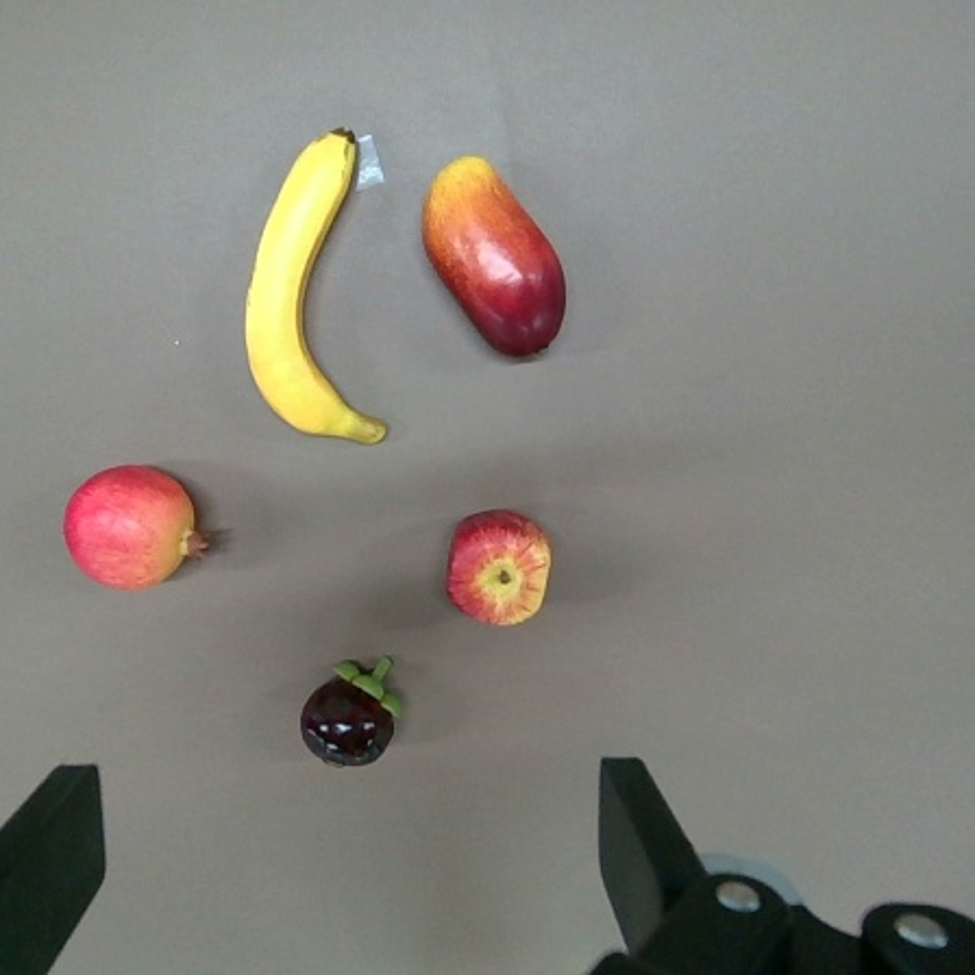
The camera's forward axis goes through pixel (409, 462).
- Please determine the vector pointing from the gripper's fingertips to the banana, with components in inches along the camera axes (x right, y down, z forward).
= (-2.5, -4.5, 13.6)
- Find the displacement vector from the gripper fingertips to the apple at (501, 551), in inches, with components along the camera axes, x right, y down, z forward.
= (2.6, -0.4, 13.3)
